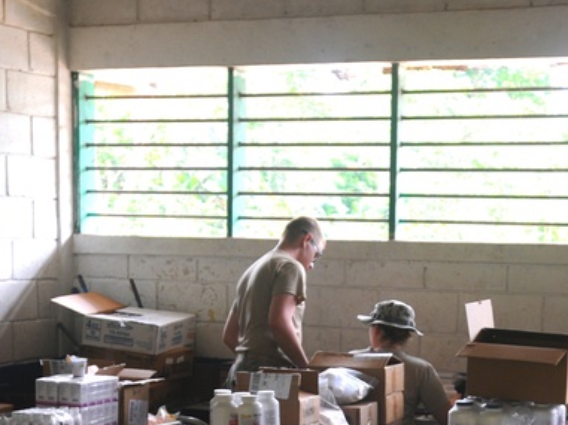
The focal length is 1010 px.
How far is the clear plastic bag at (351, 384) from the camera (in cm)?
405.9
